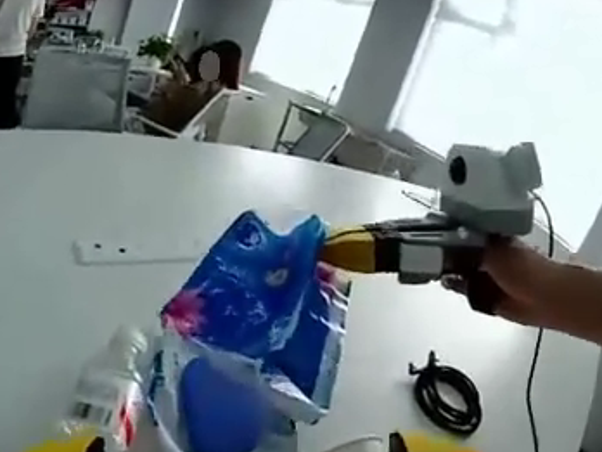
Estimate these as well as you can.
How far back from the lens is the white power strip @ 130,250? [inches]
17.8 inches

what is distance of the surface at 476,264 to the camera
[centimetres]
26.4 centimetres

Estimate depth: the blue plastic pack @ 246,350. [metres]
0.188 metres

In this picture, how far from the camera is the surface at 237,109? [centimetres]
344.6 centimetres

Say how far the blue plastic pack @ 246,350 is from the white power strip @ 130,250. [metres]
0.332 metres

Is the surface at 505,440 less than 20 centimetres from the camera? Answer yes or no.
no

